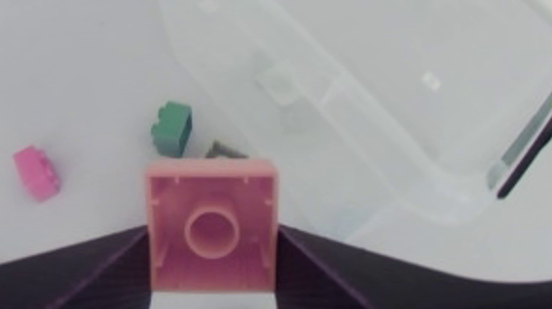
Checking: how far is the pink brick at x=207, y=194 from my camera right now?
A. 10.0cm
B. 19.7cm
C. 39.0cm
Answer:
A.
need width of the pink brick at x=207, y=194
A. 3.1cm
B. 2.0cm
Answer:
A.
